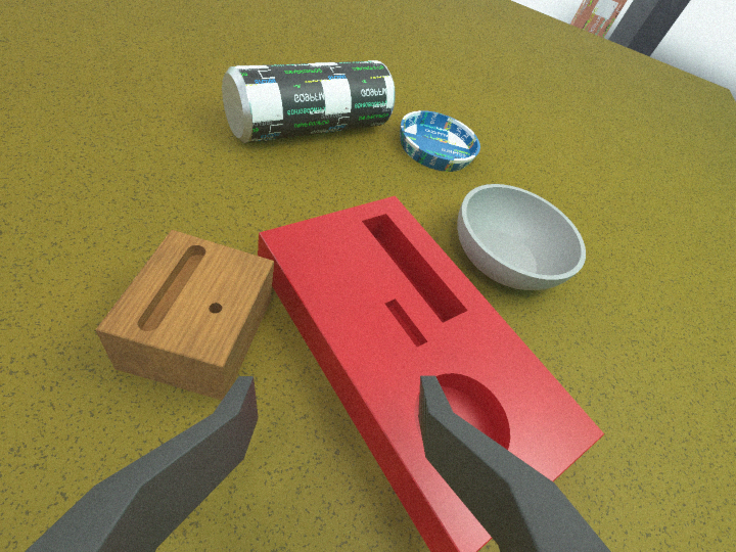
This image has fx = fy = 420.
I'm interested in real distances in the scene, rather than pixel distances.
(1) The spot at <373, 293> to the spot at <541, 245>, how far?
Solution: 16 cm
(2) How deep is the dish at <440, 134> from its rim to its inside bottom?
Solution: 1 cm
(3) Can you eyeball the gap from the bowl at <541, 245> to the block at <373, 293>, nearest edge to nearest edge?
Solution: 2 cm
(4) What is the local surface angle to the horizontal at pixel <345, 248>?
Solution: 0°
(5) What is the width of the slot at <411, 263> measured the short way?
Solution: 2 cm
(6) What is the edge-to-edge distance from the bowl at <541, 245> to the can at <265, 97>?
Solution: 11 cm
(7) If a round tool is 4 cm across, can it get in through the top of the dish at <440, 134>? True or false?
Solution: true
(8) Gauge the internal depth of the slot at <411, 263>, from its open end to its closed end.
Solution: 2 cm
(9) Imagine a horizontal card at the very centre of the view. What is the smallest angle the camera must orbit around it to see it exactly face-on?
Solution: 41°
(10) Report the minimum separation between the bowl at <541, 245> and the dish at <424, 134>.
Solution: 5 cm
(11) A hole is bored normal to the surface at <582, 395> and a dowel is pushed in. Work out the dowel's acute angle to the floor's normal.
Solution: 0°
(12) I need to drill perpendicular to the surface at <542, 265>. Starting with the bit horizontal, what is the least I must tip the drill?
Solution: 51°
